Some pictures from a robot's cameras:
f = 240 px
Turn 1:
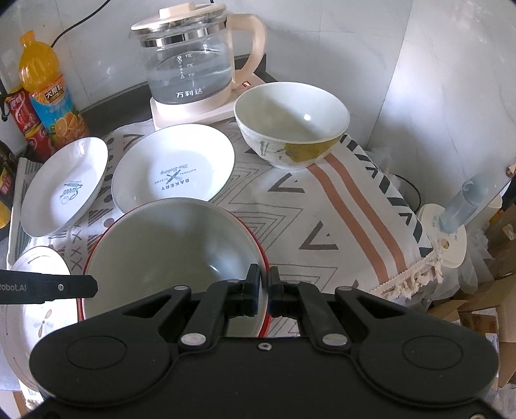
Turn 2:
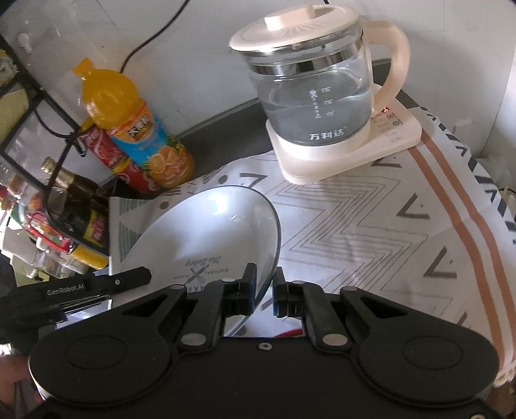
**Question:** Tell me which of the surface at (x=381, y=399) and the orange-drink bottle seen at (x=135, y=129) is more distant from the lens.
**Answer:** The orange-drink bottle seen at (x=135, y=129)

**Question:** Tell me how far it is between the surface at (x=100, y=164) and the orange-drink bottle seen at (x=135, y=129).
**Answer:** 18.4 cm

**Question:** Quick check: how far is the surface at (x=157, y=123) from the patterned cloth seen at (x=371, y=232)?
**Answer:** 35.0 cm

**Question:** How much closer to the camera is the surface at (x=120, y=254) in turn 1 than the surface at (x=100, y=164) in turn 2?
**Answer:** 23.7 cm

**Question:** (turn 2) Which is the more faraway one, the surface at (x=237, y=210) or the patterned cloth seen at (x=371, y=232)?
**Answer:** The patterned cloth seen at (x=371, y=232)

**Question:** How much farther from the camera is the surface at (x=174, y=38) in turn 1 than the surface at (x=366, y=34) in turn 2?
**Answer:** 5.5 cm

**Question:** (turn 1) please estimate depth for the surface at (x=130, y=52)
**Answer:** 35.0 cm

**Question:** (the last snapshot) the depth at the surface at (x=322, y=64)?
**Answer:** 20.1 cm

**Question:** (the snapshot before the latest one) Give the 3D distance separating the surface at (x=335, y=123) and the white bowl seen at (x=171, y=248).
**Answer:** 26.1 cm

